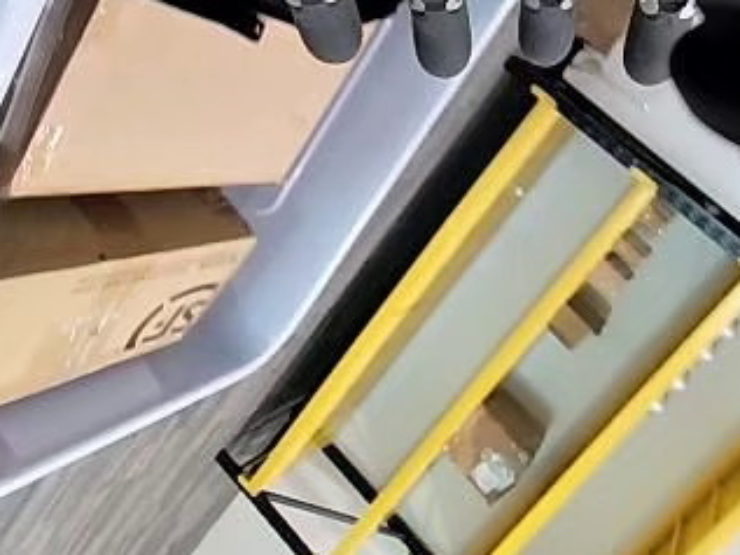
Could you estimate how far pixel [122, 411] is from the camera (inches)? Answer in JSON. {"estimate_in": 22.5}
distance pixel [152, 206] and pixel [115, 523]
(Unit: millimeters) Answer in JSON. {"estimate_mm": 1431}
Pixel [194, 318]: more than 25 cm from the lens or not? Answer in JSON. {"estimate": true}
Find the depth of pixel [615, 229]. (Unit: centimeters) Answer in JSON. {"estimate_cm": 140.6}
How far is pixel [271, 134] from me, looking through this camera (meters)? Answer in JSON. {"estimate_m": 0.538}
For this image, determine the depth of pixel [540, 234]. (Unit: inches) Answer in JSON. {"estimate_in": 64.4}
